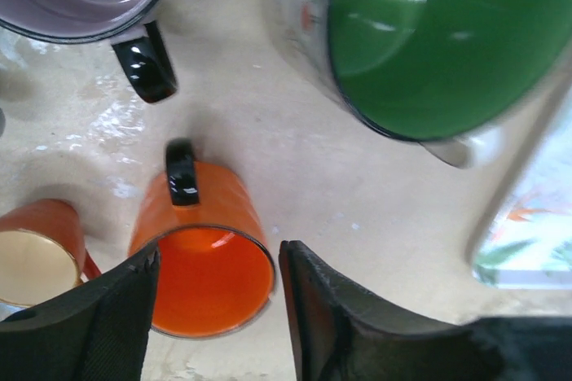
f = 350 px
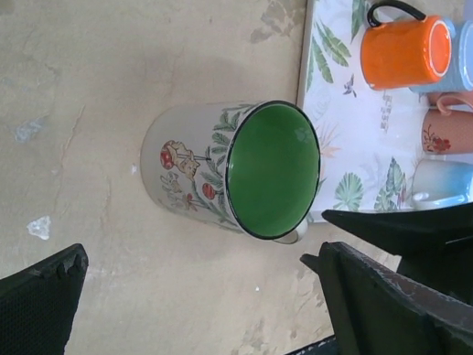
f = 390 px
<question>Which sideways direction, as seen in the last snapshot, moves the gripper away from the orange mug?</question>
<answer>Left</answer>
